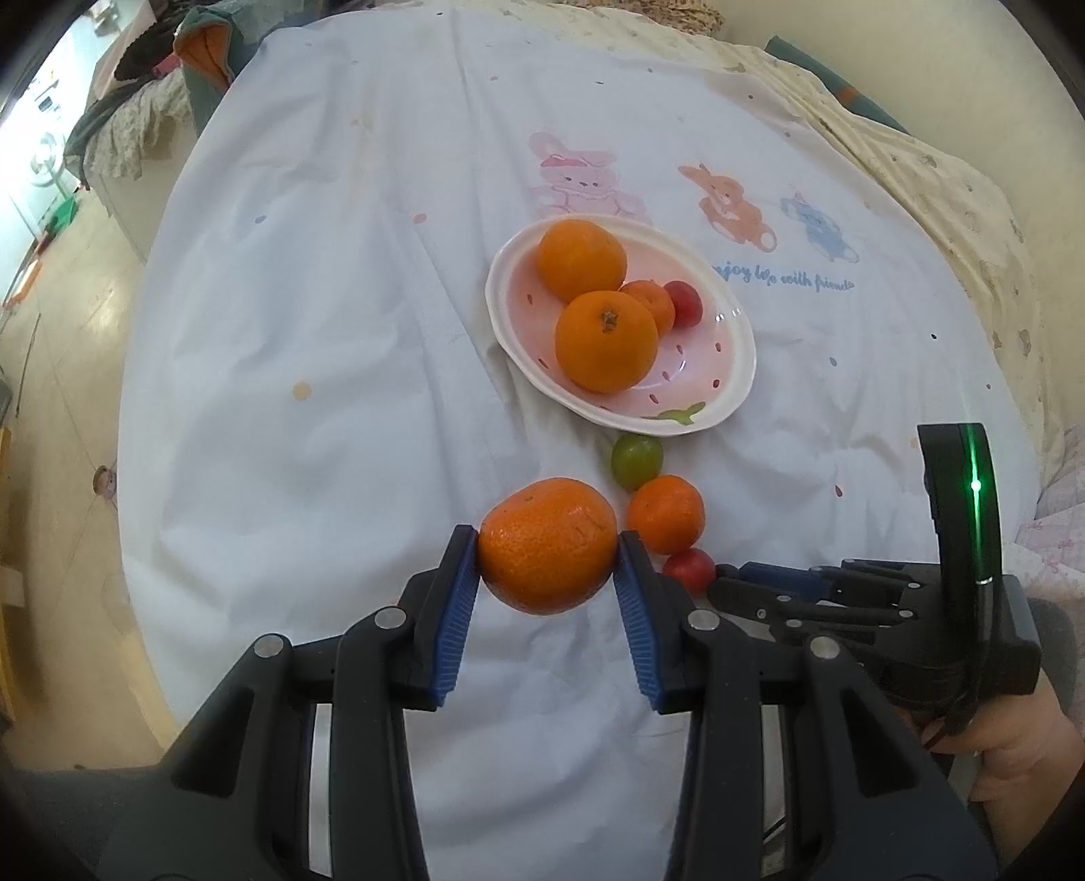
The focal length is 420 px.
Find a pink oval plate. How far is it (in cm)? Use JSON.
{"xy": [698, 380], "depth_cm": 28.5}
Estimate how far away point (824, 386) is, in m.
0.307
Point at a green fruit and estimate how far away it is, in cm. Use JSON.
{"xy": [638, 457], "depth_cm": 22.9}
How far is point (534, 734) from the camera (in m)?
0.162
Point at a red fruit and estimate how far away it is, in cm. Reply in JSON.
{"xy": [683, 295], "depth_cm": 29.1}
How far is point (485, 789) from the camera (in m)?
0.139
